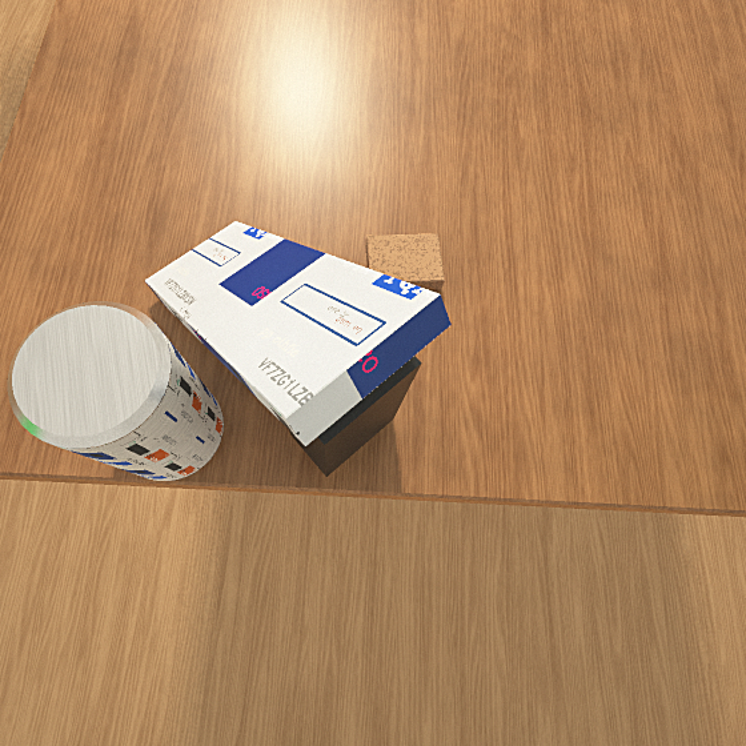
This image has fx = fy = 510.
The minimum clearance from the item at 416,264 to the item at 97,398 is 13.1 cm.
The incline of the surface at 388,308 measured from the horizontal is 40°.
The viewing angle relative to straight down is 19°.
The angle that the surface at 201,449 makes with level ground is 90°.
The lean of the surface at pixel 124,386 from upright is 90°.
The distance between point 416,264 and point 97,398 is 22.9 cm.
